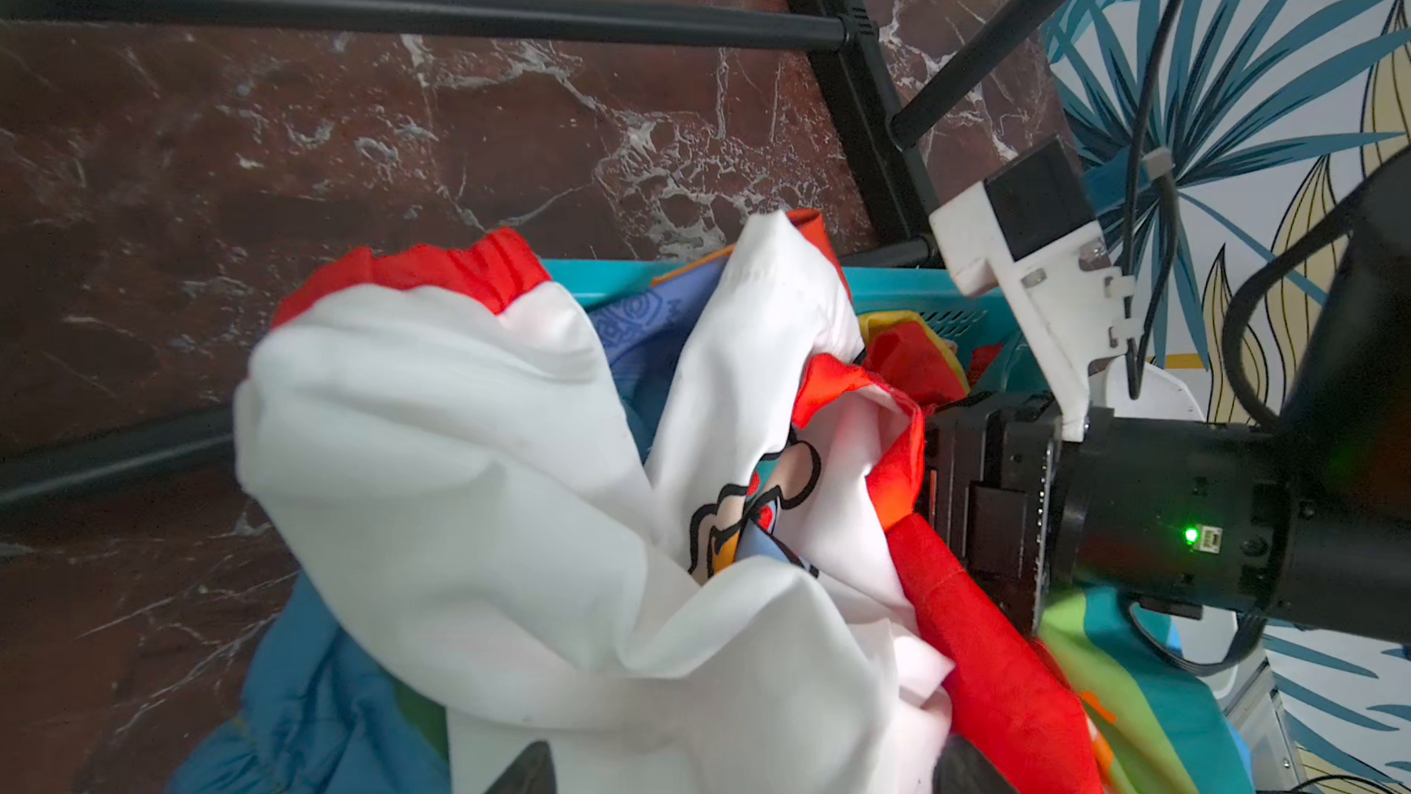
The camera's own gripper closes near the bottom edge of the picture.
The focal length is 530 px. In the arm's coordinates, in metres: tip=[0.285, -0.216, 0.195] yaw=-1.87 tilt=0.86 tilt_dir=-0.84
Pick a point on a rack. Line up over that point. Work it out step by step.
Rack: pixel (829, 25)
Where the gripper would land: (550, 662)
Gap right in the picture: about 0.146 m
Gap up in the picture: about 0.391 m
Picture right, in the arm's axes = (cos(yaw), sin(yaw)) = (cos(-1.87), sin(-1.87)) = (-0.295, -0.956)
Picture up, in the arm's axes = (-sin(yaw), cos(yaw)) = (0.956, -0.295)
Move = gap right * picture right + gap up * picture up = 0.146 * (-0.295, -0.956) + 0.391 * (0.956, -0.295) = (0.331, -0.255) m
New position = tip + move = (0.285, -0.216) + (0.331, -0.255) = (0.616, -0.471) m
Length of the move = sqrt(0.331^2 + (-0.255)^2) = 0.418 m
Lined up already (within 0.02 m)? 0.418 >= 0.02, so no
